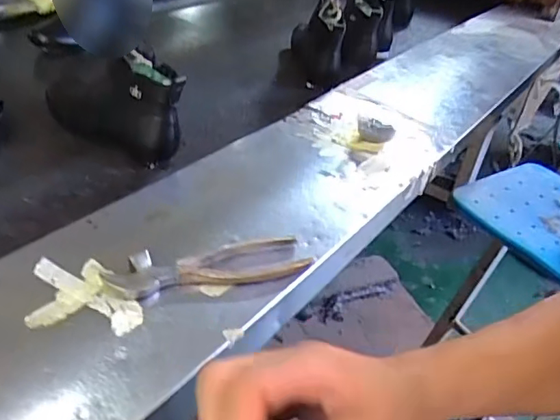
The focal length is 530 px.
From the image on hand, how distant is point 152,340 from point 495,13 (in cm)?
137.1

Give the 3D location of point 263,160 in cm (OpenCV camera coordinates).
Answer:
(-2.2, -6.4, 68.1)

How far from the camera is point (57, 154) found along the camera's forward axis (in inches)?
27.56

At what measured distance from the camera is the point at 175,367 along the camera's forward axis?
1.415ft

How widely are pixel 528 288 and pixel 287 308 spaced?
1.26 meters

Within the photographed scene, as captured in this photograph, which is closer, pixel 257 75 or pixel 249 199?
pixel 249 199

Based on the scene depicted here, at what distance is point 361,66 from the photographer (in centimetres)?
120.4

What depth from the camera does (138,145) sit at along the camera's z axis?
709 mm

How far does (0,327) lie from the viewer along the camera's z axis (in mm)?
436

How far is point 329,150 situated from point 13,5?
793 mm

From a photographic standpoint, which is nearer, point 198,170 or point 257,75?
point 198,170

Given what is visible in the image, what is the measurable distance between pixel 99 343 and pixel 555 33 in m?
1.50

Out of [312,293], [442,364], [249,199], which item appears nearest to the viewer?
[442,364]

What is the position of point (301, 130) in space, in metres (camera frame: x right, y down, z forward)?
(0.032, -0.116, 0.770)

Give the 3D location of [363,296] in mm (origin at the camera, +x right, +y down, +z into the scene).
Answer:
(208, 215, 1321)

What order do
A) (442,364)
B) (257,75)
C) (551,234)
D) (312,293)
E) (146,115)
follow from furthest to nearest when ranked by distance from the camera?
(257,75) > (551,234) > (146,115) > (312,293) > (442,364)

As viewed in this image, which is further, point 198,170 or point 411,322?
point 411,322

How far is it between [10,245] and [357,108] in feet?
1.77

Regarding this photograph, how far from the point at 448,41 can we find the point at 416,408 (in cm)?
102.4

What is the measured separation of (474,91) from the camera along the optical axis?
3.221 feet

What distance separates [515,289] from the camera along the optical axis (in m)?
1.53

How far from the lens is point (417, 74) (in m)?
1.02

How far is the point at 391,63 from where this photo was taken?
40.71 inches
